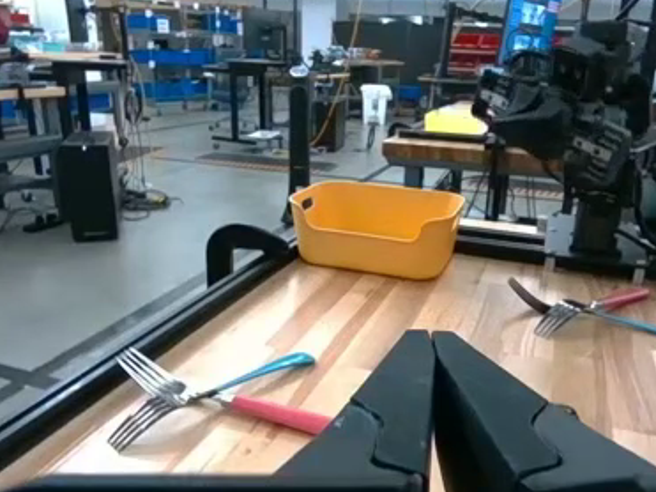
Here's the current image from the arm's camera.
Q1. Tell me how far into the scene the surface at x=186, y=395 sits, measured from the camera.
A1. 0.44 metres.

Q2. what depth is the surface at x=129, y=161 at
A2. 5.42 metres.

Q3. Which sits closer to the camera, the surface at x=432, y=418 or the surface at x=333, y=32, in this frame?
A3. The surface at x=432, y=418.

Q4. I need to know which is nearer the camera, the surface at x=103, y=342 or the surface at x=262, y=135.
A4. The surface at x=103, y=342.

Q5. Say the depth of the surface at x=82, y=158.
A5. 3.54 metres.

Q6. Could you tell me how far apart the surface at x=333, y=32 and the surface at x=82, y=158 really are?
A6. 2.99 metres.

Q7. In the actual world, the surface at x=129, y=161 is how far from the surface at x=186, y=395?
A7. 5.33 metres.

